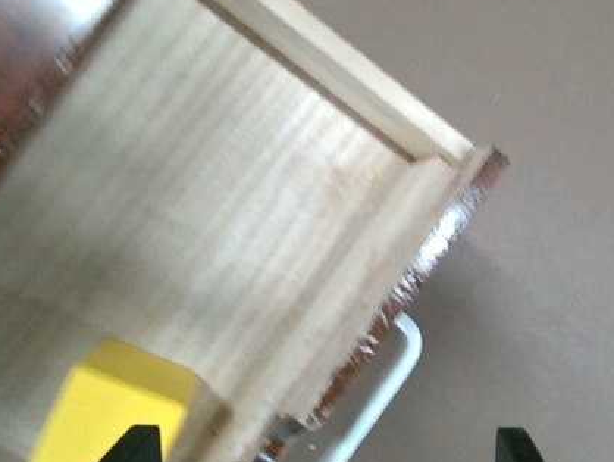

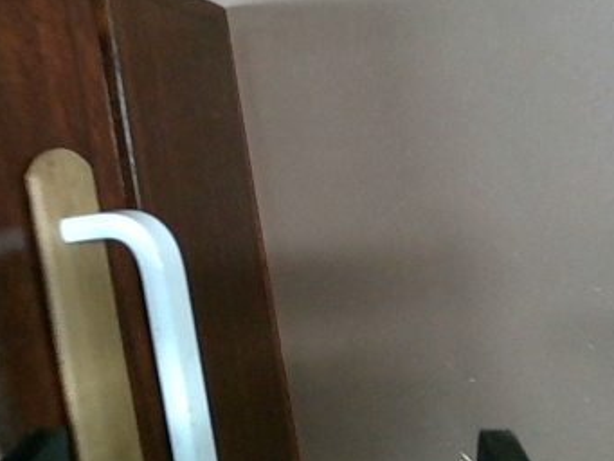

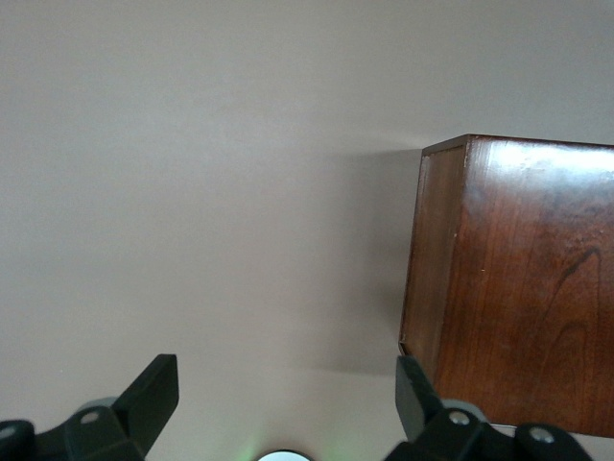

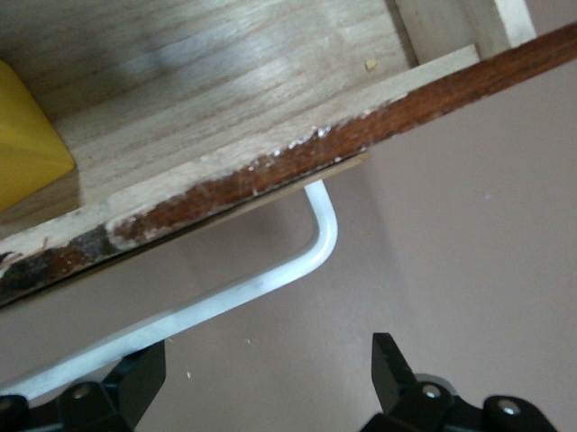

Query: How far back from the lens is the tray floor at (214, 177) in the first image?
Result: 28.6 centimetres.
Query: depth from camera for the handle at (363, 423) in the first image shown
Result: 27.0 centimetres.
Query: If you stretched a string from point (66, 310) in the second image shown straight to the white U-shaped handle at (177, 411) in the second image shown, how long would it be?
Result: 4.2 centimetres.
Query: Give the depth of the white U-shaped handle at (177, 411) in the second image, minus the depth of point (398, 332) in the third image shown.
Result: -46.5 centimetres.
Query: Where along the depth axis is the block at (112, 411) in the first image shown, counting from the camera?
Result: 24.6 centimetres.
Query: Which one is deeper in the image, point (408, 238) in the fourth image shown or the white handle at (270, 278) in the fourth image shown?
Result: Point (408, 238) in the fourth image shown.
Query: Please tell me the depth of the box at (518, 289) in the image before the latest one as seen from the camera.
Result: 42.7 centimetres.
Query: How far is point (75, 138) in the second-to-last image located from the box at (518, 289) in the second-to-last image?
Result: 72.5 centimetres.
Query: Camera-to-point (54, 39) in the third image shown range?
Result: 62.4 centimetres.
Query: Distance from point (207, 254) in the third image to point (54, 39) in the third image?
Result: 44.2 centimetres.
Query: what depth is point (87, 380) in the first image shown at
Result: 24.6 centimetres.
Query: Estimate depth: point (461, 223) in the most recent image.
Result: 30.0 centimetres.
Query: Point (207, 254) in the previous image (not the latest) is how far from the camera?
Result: 66.3 centimetres.
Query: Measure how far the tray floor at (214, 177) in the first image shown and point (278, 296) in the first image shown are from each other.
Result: 6.7 centimetres.
